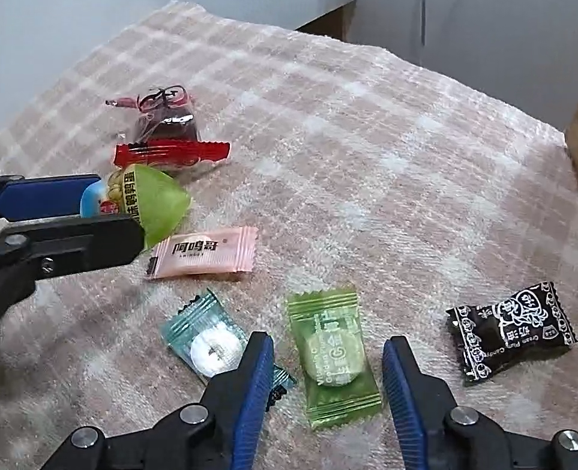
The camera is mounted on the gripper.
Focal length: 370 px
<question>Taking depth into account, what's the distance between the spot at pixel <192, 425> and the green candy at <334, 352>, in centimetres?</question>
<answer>Looks like 5.8cm.</answer>
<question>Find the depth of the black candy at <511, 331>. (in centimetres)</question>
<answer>Looks like 10.8cm.</answer>
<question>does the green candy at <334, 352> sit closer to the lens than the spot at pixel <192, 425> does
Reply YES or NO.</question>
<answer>NO</answer>
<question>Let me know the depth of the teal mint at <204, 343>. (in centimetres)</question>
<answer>Close to 12.4cm.</answer>
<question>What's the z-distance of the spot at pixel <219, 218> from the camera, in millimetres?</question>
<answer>Approximately 159mm.</answer>
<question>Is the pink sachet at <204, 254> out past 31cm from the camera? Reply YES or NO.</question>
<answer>NO</answer>
